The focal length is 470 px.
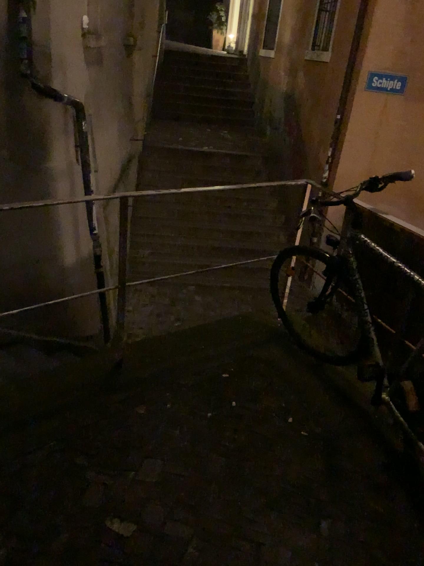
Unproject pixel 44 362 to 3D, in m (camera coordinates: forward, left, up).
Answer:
(2.96, 1.06, -0.54)

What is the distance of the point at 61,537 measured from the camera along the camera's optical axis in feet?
5.01

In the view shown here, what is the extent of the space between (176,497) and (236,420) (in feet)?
1.65

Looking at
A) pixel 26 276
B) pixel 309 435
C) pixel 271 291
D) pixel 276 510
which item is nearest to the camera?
pixel 276 510

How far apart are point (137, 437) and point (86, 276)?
2478 mm

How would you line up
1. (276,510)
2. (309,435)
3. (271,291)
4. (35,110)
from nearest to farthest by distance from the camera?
(276,510) → (309,435) → (271,291) → (35,110)

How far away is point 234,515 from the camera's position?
5.50ft

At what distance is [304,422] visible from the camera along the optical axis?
2.16m

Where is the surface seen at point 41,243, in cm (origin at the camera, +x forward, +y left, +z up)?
(363, 131, 26)

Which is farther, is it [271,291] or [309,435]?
[271,291]

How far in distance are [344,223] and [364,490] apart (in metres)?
1.20

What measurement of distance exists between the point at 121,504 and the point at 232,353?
3.63 feet

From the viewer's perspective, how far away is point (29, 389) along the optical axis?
2.16 metres

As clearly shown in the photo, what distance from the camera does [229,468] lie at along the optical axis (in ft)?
6.10

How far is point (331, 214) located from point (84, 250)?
2.44 metres

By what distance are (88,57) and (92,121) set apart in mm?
501

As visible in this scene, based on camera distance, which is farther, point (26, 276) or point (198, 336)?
point (26, 276)

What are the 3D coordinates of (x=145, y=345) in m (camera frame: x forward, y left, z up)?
(2.59, 0.36, -0.38)

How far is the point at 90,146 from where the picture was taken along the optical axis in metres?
3.85

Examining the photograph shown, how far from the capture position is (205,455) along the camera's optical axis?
191cm

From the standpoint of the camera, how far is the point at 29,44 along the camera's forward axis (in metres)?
2.95

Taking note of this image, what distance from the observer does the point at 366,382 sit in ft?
7.75
